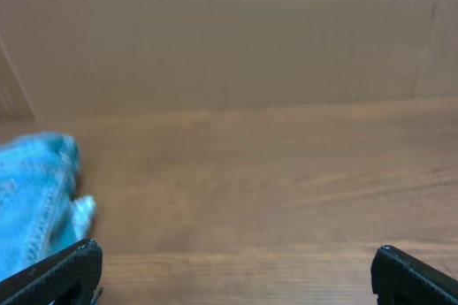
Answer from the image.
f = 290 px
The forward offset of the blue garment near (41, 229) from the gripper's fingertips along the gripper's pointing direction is 14.4 cm.
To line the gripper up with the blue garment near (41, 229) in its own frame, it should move 19.2 cm to the left and 11.4 cm down.
